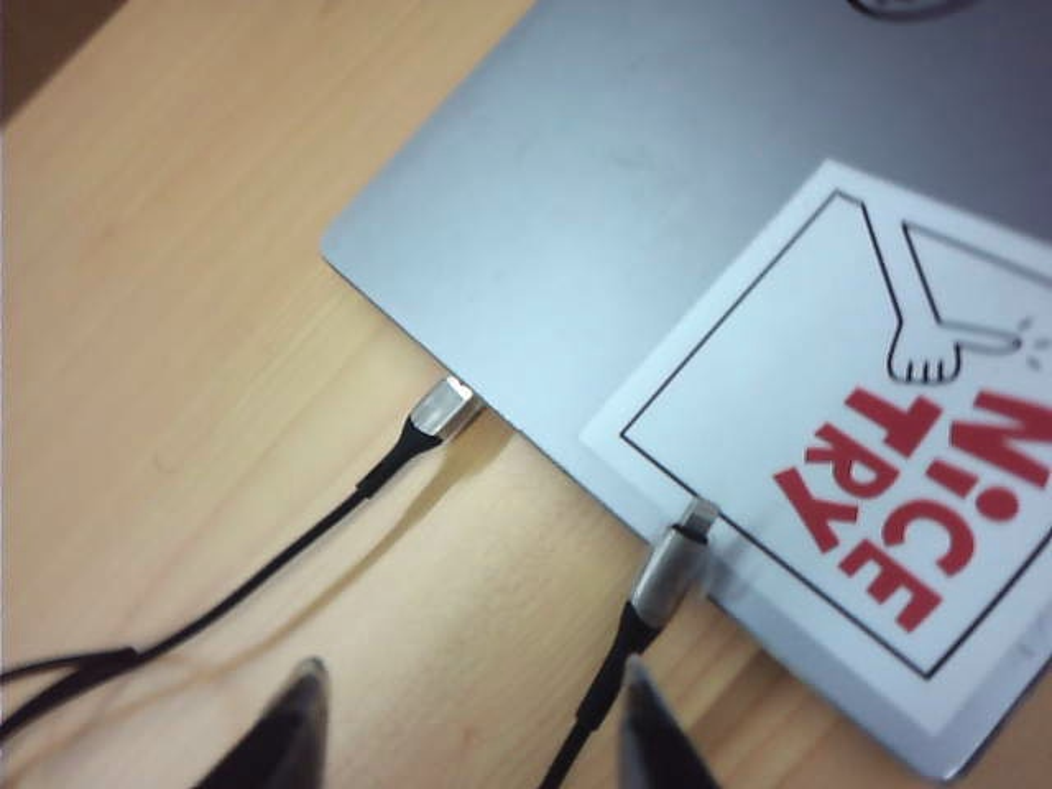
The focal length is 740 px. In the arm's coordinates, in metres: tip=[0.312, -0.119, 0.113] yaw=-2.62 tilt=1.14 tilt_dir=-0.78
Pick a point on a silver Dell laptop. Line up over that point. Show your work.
Silver Dell laptop: pixel (612, 212)
Where the gripper would land: (690, 768)
Offset right in the image ≈ 0.001 m
Offset up in the image ≈ 0.133 m
Image right, in the arm's axes = (cos(yaw), sin(yaw)) = (cos(-2.62), sin(-2.62)) = (-0.867, -0.498)
Image up, in the arm's axes = (-sin(yaw), cos(yaw)) = (0.498, -0.867)
Move = offset right × image right + offset up × image up = 0.001 × (-0.867, -0.498) + 0.133 × (0.498, -0.867) = (0.065, -0.116) m
New position = tip + move = (0.312, -0.119) + (0.065, -0.116) = (0.377, -0.235) m
Distance to move = √(0.065² + (-0.116)²) = 0.133 m
Lined up already (within 0.02 m)? 0.133 ≥ 0.02, so no
